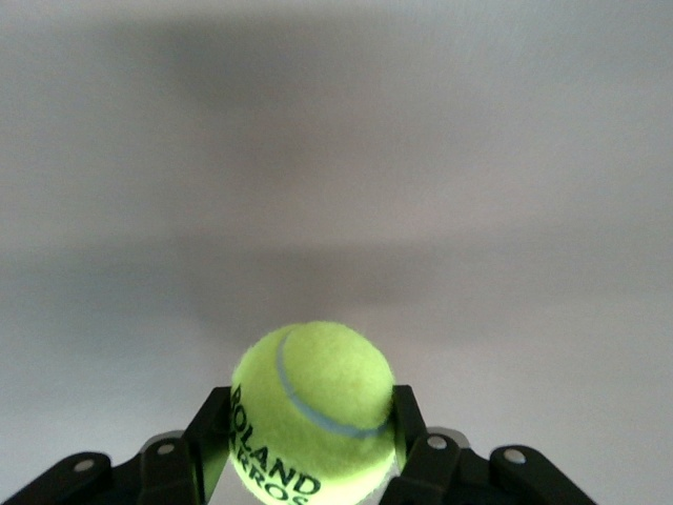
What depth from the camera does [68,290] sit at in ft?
0.78

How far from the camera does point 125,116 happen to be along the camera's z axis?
0.605ft

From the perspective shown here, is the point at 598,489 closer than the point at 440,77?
No

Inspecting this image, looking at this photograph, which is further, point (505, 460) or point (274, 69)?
point (274, 69)

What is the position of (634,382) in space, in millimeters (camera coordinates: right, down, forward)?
(192, 83, 261)

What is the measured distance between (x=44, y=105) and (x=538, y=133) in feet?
0.74

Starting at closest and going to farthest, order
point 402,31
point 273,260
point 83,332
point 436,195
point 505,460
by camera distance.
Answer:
point 505,460 < point 402,31 < point 436,195 < point 273,260 < point 83,332

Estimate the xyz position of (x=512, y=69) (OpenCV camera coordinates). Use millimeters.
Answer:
(73, -77, 169)

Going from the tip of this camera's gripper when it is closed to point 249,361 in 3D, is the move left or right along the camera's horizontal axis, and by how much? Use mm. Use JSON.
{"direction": "left", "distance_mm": 20}

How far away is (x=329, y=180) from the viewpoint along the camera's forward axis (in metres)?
0.20

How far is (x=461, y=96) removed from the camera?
0.577 feet

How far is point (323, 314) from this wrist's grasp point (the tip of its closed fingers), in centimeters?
8.0

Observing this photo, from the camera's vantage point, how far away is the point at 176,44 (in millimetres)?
168

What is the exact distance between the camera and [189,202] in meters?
0.21

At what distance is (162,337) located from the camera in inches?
10.04

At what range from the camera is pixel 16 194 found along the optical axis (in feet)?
0.68

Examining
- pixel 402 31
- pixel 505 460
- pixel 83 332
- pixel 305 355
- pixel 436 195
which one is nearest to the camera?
pixel 505 460

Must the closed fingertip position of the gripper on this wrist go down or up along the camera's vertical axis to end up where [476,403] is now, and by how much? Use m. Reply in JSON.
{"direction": "down", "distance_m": 0.042}

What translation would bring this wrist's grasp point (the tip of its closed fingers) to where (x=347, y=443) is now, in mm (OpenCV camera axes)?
(13, -2, -39)

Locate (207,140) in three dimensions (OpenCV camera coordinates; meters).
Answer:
(-0.061, -0.053, 0.189)

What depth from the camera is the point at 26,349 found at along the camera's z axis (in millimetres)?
264

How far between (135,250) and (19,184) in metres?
0.06

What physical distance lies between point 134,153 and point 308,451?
157 mm

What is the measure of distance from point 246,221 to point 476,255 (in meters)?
0.12

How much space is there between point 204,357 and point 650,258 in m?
0.27

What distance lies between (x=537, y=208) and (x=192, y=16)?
0.18 m
